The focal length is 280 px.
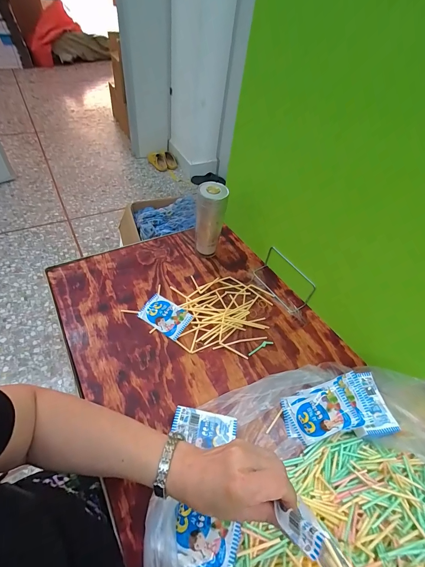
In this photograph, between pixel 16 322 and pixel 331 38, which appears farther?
pixel 16 322

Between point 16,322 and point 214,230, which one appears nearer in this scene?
point 214,230

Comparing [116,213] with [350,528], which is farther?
[116,213]

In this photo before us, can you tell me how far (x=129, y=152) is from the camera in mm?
2114

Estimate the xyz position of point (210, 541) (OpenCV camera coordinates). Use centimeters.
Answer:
(-0.3, 34.1, 36.5)

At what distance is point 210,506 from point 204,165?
6.577 ft

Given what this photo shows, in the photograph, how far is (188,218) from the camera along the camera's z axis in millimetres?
1082

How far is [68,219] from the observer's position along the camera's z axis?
5.431 ft

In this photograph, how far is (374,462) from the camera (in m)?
0.45

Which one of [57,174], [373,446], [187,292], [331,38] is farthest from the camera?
[57,174]

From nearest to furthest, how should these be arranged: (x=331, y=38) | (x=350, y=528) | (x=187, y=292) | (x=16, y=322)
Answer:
(x=350, y=528) → (x=331, y=38) → (x=187, y=292) → (x=16, y=322)

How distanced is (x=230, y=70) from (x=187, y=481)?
1.84 metres

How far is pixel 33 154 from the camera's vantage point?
2.06 m

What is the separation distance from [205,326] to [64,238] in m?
1.32

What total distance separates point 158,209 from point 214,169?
1.10 meters

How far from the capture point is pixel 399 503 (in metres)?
0.39

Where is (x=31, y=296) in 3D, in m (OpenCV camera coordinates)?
(-0.868, 0.061, 1.326)

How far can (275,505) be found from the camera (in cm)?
26.9

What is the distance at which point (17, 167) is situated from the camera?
6.409 feet

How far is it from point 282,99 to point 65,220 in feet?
4.98

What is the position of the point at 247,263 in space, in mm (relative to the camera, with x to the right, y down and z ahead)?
(92, -53, 735)

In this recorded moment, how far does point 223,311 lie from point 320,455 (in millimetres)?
311

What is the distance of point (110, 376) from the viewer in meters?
0.52
